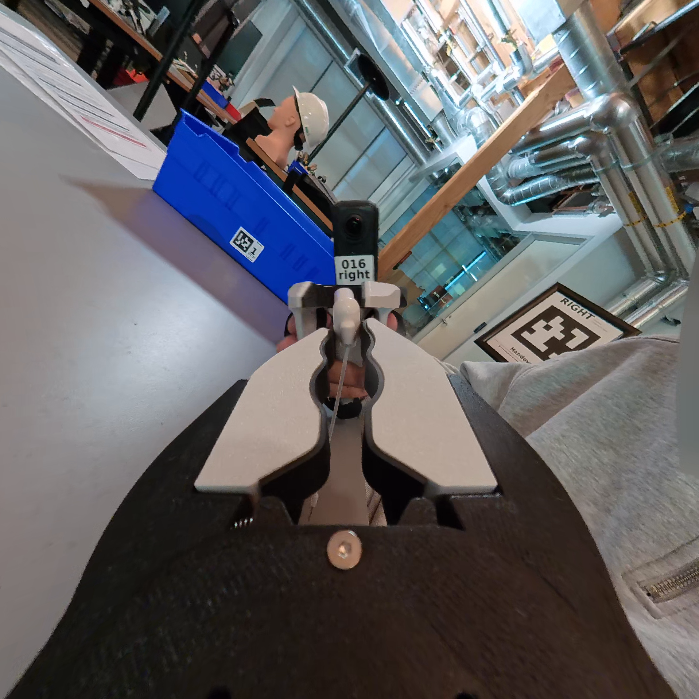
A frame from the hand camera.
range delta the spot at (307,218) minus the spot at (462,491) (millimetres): 517
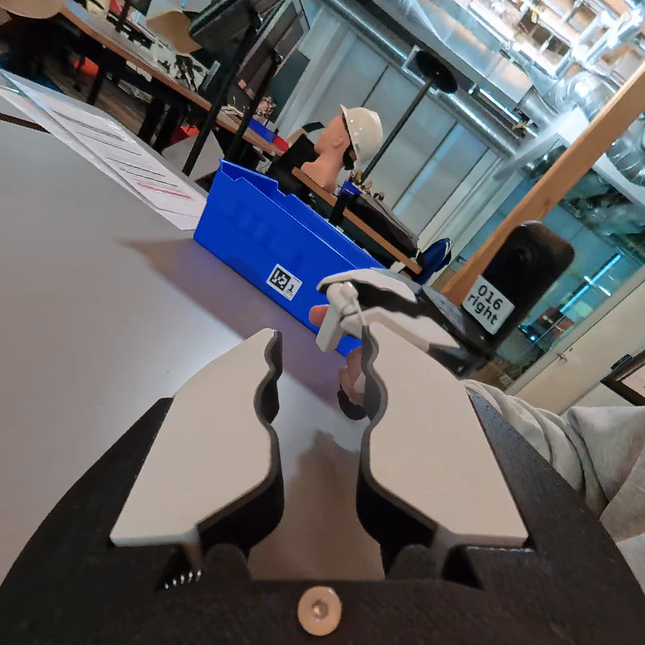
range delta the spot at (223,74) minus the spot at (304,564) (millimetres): 3858
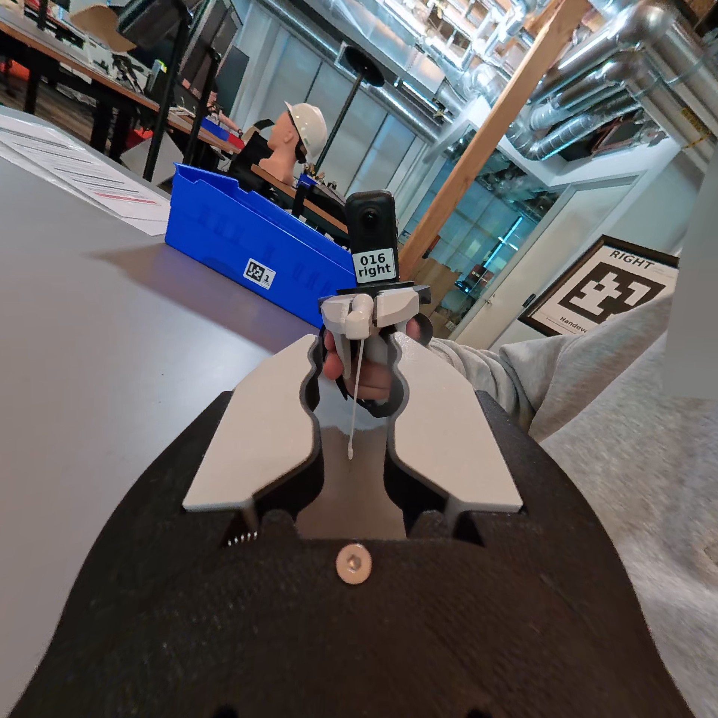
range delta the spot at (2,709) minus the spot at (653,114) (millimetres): -1934
